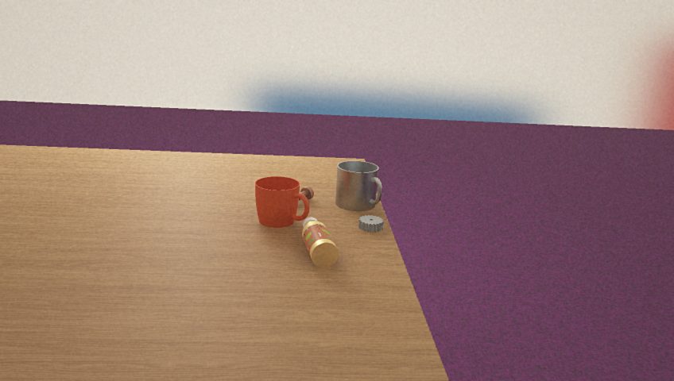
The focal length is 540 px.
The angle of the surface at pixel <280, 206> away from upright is 5°.
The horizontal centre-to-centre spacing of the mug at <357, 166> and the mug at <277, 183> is 21.0 cm.
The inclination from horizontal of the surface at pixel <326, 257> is 90°.
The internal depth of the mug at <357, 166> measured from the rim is 8.3 cm.
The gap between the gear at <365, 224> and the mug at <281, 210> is 10.8 cm.
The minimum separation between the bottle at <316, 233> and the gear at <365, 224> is 9.5 cm.
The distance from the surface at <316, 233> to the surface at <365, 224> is 16.4 cm.
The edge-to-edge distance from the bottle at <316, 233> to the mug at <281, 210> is 2.2 cm.
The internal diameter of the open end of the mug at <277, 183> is 8.8 cm.
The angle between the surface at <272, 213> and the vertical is 8°.
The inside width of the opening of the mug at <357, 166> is 8.9 cm.
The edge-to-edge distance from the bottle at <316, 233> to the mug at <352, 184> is 15.8 cm.
